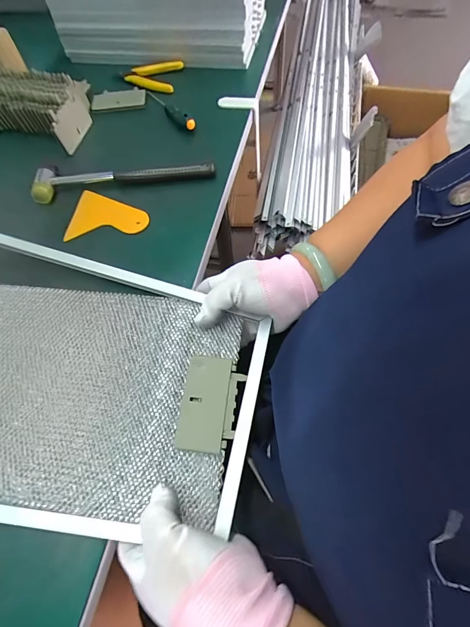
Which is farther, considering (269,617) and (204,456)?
(204,456)

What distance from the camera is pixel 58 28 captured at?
0.59 metres

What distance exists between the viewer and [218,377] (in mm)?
315

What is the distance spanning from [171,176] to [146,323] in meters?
0.22

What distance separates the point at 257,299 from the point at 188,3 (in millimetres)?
502

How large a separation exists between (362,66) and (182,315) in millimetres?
940

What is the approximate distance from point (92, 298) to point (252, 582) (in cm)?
28.8

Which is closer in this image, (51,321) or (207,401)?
(207,401)

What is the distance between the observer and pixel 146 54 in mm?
590

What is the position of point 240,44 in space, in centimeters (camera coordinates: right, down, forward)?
(0.9, -43.2, 53.7)

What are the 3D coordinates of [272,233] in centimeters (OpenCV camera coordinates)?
(6.8, -14.6, 60.5)

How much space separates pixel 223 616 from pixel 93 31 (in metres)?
0.83

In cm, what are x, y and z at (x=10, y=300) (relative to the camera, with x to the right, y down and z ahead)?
(-24.5, -1.4, 36.4)

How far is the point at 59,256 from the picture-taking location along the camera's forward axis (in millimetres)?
368

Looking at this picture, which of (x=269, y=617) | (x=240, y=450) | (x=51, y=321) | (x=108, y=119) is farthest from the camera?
(x=108, y=119)

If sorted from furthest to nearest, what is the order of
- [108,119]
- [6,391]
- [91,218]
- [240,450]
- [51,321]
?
[108,119] > [91,218] > [51,321] > [6,391] > [240,450]

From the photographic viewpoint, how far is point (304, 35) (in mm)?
846

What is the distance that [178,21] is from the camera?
531 millimetres

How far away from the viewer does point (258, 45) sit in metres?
0.59

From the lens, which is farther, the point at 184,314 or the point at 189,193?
the point at 189,193

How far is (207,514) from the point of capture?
262 millimetres

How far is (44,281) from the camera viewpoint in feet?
1.28

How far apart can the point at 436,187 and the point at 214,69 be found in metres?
0.55
